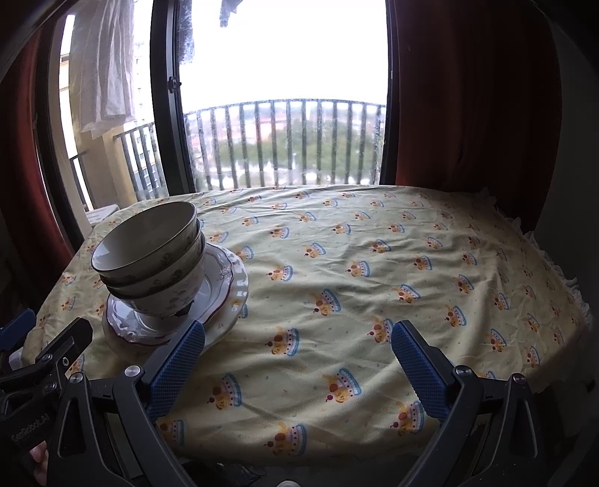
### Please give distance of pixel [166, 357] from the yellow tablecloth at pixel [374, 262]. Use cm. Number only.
32.6

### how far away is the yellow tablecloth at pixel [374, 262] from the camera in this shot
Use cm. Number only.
34.9

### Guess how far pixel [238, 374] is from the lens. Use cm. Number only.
21.2

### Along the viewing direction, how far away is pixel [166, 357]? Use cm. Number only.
7.5

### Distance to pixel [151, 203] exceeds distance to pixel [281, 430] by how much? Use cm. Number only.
41.6

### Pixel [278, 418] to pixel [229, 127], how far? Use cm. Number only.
81.1

